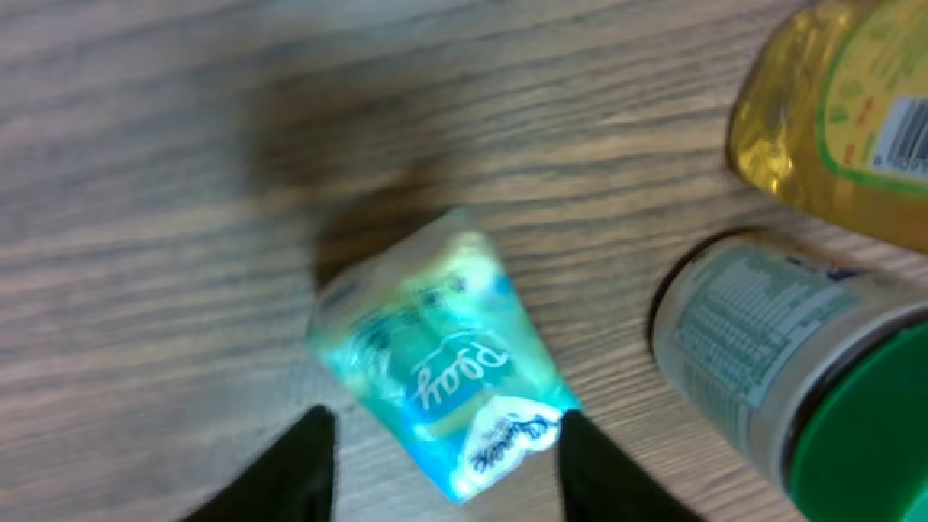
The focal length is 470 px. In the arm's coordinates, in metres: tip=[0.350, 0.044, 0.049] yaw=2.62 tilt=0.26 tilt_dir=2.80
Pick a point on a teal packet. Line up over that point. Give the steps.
Teal packet: pixel (424, 334)
Going straight down, the gripper lands at: (439, 374)
Error right in the picture ≈ -0.003 m
Error up in the picture ≈ 0.010 m
Picture right, in the arm's axes = (cos(yaw), sin(yaw)) = (cos(2.62), sin(2.62)) = (-0.867, 0.498)
Picture up, in the arm's axes = (-sin(yaw), cos(yaw)) = (-0.498, -0.867)
Move = error right × picture right + error up × picture up = -0.003 × (-0.867, 0.498) + 0.010 × (-0.498, -0.867) = (-0.002, -0.010) m
Goal = tip + move = (0.350, 0.044) + (-0.002, -0.010) = (0.348, 0.034) m
Length of the move = √((-0.002)² + (-0.010)²) = 0.010 m
Already lined up (within 0.02 m)? 0.010 < 0.02, so yes
